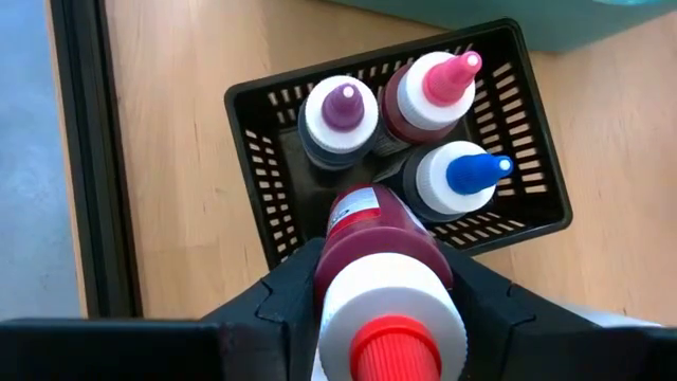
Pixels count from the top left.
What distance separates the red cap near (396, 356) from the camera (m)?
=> 0.05 metres
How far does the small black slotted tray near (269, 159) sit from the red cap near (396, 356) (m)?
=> 0.16 metres
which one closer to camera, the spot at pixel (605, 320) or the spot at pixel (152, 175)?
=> the spot at pixel (605, 320)
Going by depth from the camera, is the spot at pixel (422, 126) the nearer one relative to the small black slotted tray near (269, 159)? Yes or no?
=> yes
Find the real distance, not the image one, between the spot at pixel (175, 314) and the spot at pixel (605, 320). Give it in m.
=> 0.24 metres
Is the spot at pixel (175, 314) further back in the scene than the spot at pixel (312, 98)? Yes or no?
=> yes
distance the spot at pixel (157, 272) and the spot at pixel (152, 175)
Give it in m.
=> 0.06 metres
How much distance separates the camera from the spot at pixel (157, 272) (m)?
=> 0.21 metres
